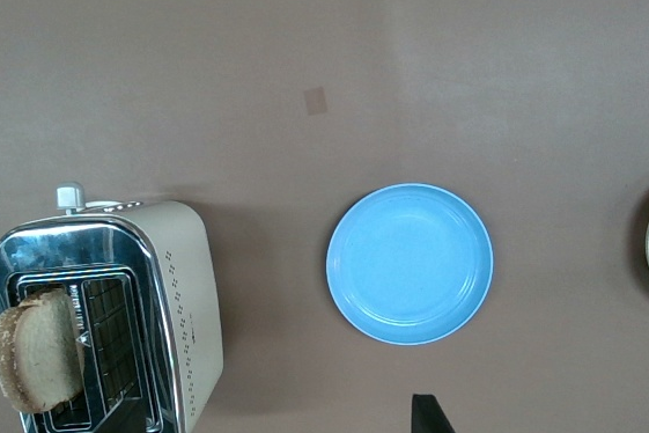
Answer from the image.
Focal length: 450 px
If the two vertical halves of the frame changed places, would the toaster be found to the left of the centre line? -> no
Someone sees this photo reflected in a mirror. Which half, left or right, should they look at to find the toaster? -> right
